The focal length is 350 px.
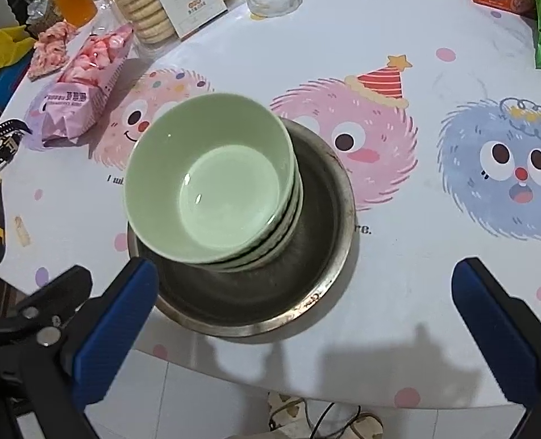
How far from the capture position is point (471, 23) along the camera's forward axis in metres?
0.354

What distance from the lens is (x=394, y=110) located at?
33.2 cm

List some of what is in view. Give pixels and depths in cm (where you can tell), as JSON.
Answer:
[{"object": "basin", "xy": [317, 258]}, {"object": "bowls", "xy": [209, 176], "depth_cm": 27.0}]

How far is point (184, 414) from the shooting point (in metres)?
0.933

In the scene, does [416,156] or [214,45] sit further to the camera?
[214,45]

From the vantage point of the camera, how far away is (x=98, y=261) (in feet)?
1.124

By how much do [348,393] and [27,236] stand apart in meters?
0.410

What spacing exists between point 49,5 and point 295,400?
5.641 ft

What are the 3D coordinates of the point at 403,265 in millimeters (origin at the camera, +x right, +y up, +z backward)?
(111, -42, -281)

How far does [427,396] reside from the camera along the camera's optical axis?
239mm

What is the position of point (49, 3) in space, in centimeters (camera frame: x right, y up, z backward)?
(-99.3, 86.5, -106.9)

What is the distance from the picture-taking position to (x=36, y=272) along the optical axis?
13.99 inches

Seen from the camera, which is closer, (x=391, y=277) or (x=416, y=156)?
(x=391, y=277)

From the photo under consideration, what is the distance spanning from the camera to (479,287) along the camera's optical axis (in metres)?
0.088

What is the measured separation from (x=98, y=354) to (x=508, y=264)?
1.016 feet

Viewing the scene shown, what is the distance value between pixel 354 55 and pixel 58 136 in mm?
398

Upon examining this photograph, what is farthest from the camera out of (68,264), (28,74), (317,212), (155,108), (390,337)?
(28,74)

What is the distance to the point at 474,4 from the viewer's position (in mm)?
365
